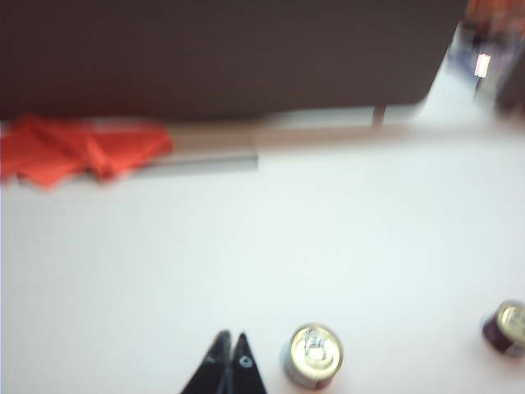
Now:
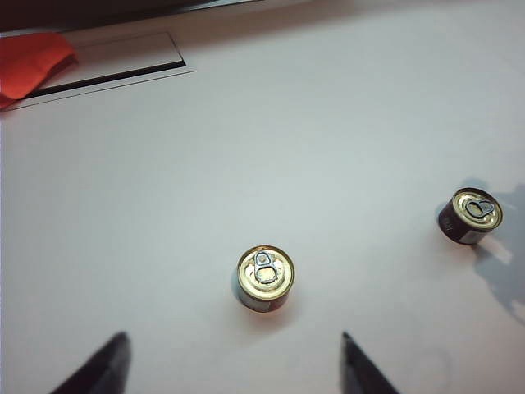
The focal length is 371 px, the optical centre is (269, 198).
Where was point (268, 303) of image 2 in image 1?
[315, 381]
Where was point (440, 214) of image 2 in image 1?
[484, 322]
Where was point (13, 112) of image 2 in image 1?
[116, 180]
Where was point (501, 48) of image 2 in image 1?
out of view
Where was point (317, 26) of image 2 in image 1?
[373, 139]
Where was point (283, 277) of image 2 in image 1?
[331, 358]
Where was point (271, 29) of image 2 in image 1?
[334, 138]
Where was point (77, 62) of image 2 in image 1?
[172, 147]
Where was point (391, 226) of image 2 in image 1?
[436, 328]
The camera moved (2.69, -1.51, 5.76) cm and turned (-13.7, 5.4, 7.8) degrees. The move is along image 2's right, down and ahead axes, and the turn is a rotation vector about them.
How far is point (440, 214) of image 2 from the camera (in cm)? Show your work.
In image 1: (484, 322)
Lens distortion: small
Without the rotation = (484, 322) rotated by (13.7, -5.4, -7.8) degrees = (440, 201)
Shift in y = 201 - 214 = -13 px
Pixels from centre = 201 - 198 = 3 px
Depth = (focal length × move down - pixels from centre × move ahead) / shift = (371 × (-1.51) - 3 × 5.76) / (-13) = (-560.21 - 17.28) / (-13) = -577.49 / (-13) = 44.4 cm
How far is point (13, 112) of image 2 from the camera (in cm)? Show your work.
In image 1: (116, 180)
Lens distortion: small
Without the rotation = (116, 180) rotated by (13.7, -5.4, -7.8) degrees = (59, 111)
Shift in x = 59 - 13 = 46 px
Pixels from centre = 59 - 269 = -210 px
Depth = (focal length × move right - pixels from centre × move ahead) / shift = (371 × 2.69 - (-210) × 5.76) / 46 = (997.99 - (-1209.6)) / 46 = 2207.59 / 46 = 48.0 cm
